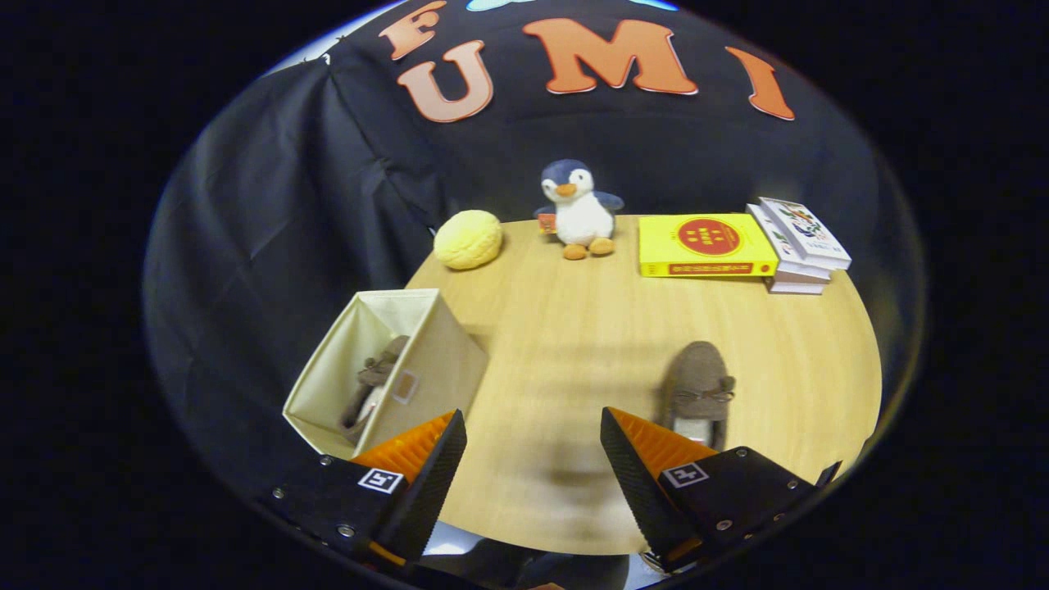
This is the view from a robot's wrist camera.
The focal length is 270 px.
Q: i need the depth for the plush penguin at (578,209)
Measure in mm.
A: 484 millimeters, roughly.
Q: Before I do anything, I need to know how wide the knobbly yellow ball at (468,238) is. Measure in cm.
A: It measures about 15.6 centimeters.
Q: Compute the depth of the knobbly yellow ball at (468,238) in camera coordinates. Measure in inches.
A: The depth is 21.3 inches.
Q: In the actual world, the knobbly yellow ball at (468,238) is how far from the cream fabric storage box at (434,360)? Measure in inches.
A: It's about 13.4 inches.
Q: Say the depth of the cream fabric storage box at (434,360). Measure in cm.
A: 29.8 centimeters.
